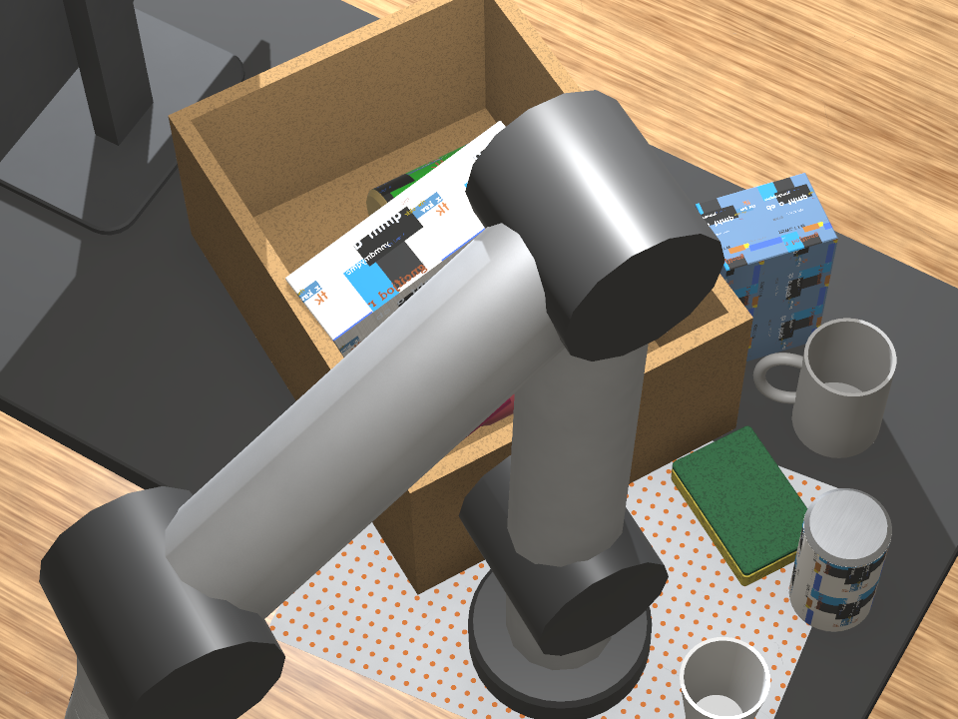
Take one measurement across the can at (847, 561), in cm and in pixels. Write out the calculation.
Actual size ≈ 6.4 cm
Opposite edges: (797, 549), (881, 570)
Apparent size = √((881 - 797)² + (570 - 549)²) = 87 px
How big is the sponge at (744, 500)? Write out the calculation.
Actual size ≈ 11.7 cm
Opposite edges: (707, 445), (786, 564)
Apparent size = √((786 - 707)² + (564 - 445)²) = 143 px
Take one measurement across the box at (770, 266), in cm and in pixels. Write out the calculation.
Actual size ≈ 9.3 cm
Opposite edges: (727, 281), (836, 245)
Apparent size = √((836 - 727)² + (281 - 245)²) = 115 px
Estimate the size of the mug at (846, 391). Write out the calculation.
Actual size ≈ 9.5 cm
Opposite edges: (806, 343), (879, 430)
Apparent size = √((879 - 806)² + (430 - 343)²) = 114 px
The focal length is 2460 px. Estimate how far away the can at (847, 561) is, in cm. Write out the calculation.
Depth = focal length · actual size / apparent size = 2460 · 6.4 / 87 = 181.0 cm
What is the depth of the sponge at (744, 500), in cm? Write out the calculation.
Depth = focal length · actual size / apparent size = 2460 · 11.7 / 143 = 201.3 cm
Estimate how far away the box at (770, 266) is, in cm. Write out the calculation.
Depth = focal length · actual size / apparent size = 2460 · 9.3 / 115 = 198.9 cm
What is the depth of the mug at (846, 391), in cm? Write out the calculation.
Depth = focal length · actual size / apparent size = 2460 · 9.5 / 114 = 205.0 cm
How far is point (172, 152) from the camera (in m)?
2.161
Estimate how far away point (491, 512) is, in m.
1.762
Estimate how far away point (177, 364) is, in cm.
205.9
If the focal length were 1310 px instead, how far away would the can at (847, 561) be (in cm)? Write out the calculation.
Depth = focal length · actual size / apparent size = 1310 · 6.4 / 87 = 96.4 cm
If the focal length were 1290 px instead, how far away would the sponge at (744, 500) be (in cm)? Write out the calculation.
Depth = focal length · actual size / apparent size = 1290 · 11.7 / 143 = 105.5 cm
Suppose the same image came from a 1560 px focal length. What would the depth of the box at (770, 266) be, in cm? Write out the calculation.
Depth = focal length · actual size / apparent size = 1560 · 9.3 / 115 = 126.2 cm
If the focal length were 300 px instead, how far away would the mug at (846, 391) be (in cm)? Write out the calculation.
Depth = focal length · actual size / apparent size = 300 · 9.5 / 114 = 25.0 cm
